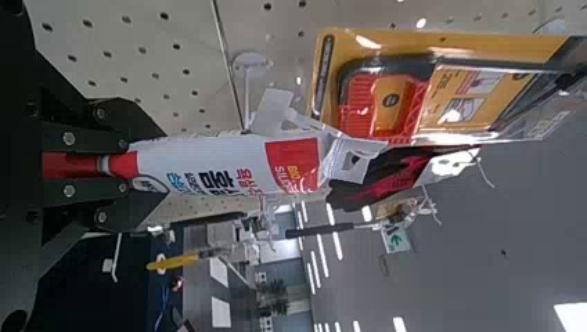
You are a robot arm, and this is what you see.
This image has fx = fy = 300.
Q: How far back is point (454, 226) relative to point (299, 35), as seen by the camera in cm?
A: 177.6 cm farther.
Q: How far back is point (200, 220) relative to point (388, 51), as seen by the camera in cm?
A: 18.4 cm farther.
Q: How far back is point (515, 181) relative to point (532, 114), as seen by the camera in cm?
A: 125.5 cm farther.
